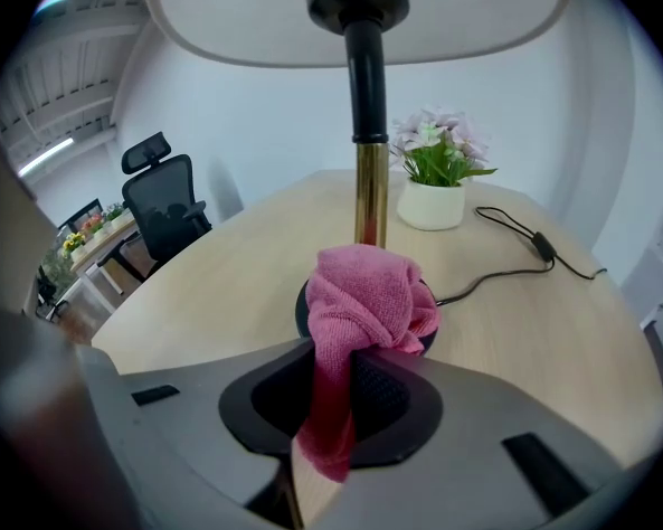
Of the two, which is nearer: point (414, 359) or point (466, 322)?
point (414, 359)

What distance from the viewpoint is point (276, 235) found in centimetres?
30.7

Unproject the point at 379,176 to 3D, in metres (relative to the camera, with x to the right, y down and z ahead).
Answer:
(0.024, -0.044, 0.075)

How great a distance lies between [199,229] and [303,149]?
2.560 ft

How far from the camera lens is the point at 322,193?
468mm

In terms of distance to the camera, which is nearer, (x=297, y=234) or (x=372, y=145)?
(x=372, y=145)

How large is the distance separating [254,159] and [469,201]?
1127 millimetres

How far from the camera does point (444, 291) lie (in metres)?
0.174

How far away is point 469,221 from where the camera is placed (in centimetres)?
28.6

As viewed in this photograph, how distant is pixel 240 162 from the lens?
94.3 centimetres

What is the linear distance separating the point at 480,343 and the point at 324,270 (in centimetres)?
16.4

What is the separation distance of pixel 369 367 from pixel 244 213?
1.551ft

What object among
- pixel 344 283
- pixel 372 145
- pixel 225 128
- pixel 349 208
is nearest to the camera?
pixel 372 145

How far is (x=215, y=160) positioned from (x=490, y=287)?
1.602m

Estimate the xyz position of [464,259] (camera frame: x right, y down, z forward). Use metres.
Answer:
(0.195, -0.006, 0.207)

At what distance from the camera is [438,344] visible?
0.130 metres

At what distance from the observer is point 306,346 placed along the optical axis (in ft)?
0.297

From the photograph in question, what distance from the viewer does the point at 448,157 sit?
7.34 inches

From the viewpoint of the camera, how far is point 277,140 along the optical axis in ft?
2.527

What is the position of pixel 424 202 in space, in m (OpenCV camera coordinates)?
(0.155, -0.103, 0.248)

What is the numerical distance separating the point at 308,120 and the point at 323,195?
546 millimetres

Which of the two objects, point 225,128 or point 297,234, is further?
point 225,128

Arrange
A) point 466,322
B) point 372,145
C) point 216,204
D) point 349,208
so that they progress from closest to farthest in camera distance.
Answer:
point 372,145
point 466,322
point 349,208
point 216,204
